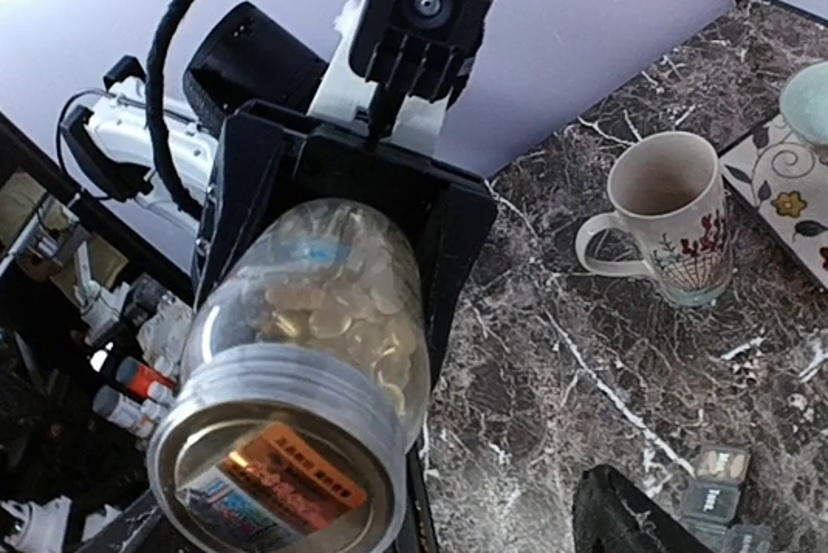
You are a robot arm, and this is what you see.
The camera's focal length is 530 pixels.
1. Find the left/right offset of the white mug located at <663, 183> relative to the tips of the gripper. Use centimetres.
22.9 right
2. In this picture, how far from the camera is the white mug located at <663, 183>? Use centimetres. Just the number.
40.5
